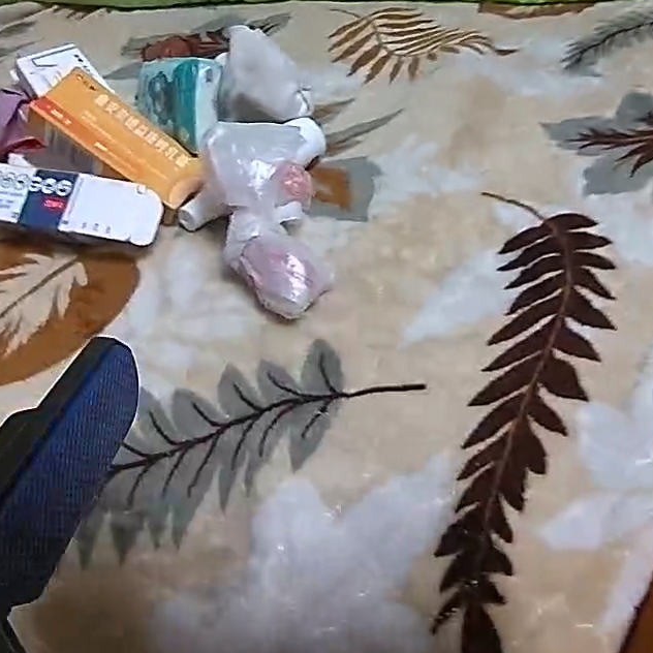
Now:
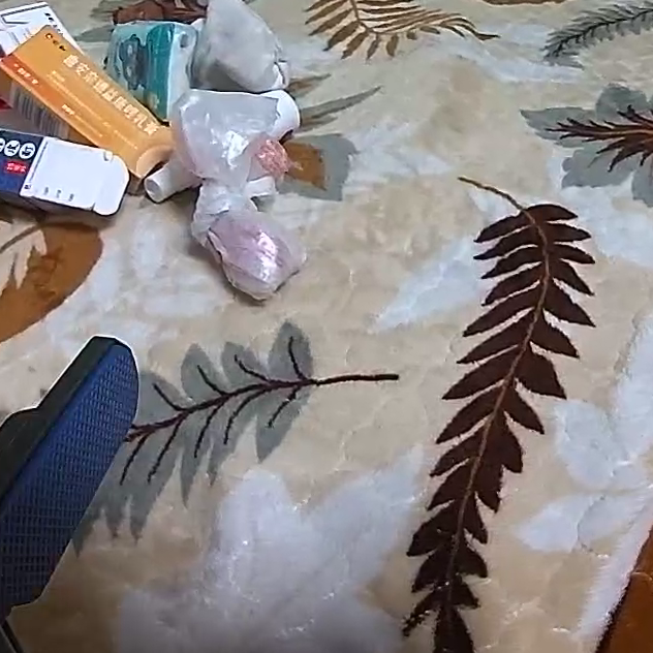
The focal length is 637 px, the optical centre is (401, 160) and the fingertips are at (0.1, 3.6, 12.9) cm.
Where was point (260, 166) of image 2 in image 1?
[287, 192]
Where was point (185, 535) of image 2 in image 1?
[223, 543]
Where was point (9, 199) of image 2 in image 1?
[49, 235]
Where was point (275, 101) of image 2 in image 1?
[299, 129]
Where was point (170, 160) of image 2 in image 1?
[202, 191]
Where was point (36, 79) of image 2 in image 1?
[69, 118]
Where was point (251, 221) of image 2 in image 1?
[280, 245]
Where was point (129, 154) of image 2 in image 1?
[162, 186]
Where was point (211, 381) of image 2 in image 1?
[246, 398]
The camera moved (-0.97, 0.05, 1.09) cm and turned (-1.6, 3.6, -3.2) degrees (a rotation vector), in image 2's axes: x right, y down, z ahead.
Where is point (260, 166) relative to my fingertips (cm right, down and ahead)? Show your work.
Same point in image 1: (287, 192)
Lens distortion: small
Without the rotation = (287, 192) rotated by (1.6, -3.6, 3.2) degrees = (244, 167)
Shift in x = 244 - 260 = -16 px
Pixels from centre = 244 - 401 = -157 px
Depth = (focal length * move right - pixels from centre * move ahead) / shift = (637 * (-0.97) - (-157) * 1.09) / (-16) = (-617.89 - (-171.13)) / (-16) = -446.76 / (-16) = 27.9 cm
Right of the camera = (x - centre x) * depth / focal length = (260 - 401) * 27.9 / 637 = -6.2 cm
Down from the camera = (y - centre y) * depth / focal length = (166 - 160) * 27.9 / 637 = 0.3 cm
From the fingertips = (right, down, depth) - fingertips = (-6.2, 0.3, 27.9) - (0.1, 3.6, 12.9) = (-6.3, -3.3, 15.0) cm
Would the fingertips close on that exact spot? no
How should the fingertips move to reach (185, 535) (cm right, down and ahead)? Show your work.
Same point in image 1: (223, 543)
Lens distortion: too large to triangulate
Depth by eye: about 17.5 cm
Right of the camera: about -7.2 cm
Down from the camera: about 12.4 cm
From the fingertips = (right, down, depth) - fingertips = (-7.2, 12.4, 17.5) - (0.1, 3.6, 12.9) = (-7.3, 8.8, 4.6) cm
Would the fingertips close on that exact spot? no
